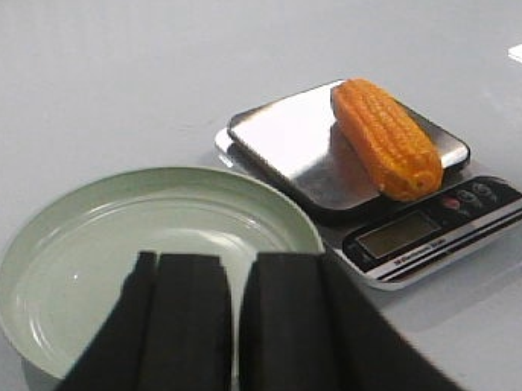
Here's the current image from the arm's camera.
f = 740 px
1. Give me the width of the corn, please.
4.3 cm.
